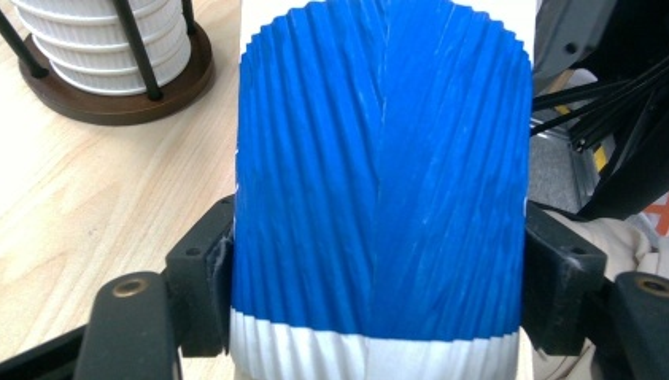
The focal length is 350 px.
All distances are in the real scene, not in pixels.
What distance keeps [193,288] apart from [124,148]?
16.5 cm

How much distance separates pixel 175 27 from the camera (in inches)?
7.75

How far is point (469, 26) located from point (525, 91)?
0.02m

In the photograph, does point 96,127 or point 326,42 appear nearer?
point 326,42

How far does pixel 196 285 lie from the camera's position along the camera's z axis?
67 millimetres

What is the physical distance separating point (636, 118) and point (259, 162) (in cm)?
142.2

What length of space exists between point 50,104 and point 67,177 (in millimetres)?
49

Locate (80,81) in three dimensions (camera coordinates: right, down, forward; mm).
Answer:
(-143, -61, 193)

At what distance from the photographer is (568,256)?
0.197 ft

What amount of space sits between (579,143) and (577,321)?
1486mm

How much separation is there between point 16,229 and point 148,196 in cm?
5.8

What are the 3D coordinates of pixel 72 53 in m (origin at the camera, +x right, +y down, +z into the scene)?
(-0.134, -0.070, 0.176)

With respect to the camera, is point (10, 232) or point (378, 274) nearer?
point (378, 274)

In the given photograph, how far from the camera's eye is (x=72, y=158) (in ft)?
0.61

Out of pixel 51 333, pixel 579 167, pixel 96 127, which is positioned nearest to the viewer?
pixel 51 333

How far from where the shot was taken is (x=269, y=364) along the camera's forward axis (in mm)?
60

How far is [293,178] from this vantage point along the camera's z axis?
0.06m

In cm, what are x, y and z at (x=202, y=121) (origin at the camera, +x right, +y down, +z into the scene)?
(-8.3, -4.3, 21.7)

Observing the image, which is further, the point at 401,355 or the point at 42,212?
the point at 42,212

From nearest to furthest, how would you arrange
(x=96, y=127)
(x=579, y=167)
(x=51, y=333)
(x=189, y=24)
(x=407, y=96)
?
(x=407, y=96)
(x=51, y=333)
(x=96, y=127)
(x=189, y=24)
(x=579, y=167)

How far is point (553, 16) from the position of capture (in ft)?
0.30

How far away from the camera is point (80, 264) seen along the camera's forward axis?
0.16 m

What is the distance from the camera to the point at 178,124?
0.21 meters
